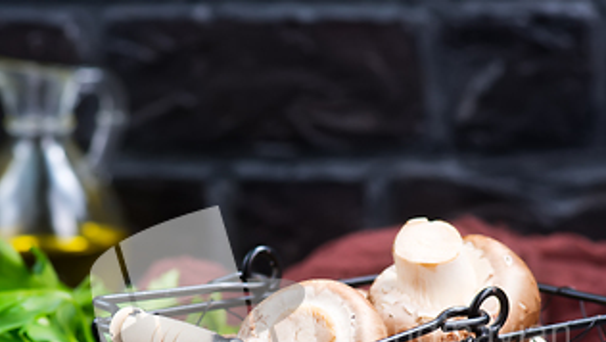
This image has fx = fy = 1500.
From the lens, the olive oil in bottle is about 0.889 m away.
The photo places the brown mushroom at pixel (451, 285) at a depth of 0.519 m.
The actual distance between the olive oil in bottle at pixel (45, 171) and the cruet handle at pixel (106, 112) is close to 0.094 m.
